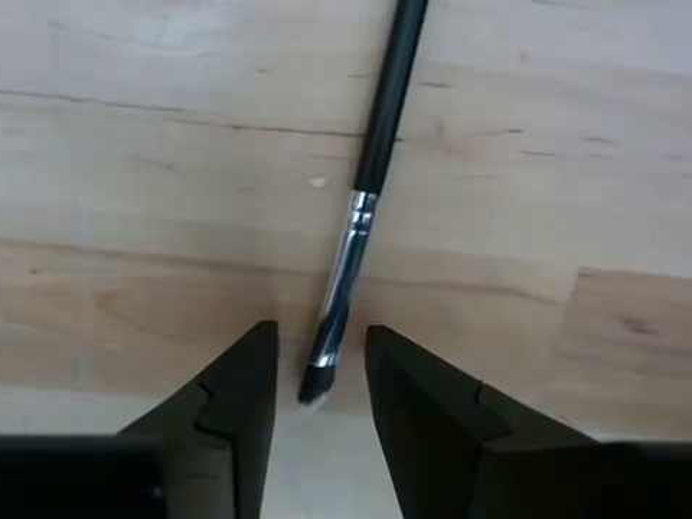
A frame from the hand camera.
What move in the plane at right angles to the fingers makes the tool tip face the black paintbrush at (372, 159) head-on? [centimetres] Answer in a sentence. You point straight at the black paintbrush at (372, 159) after moving 0.9 cm to the right and 4.2 cm up.
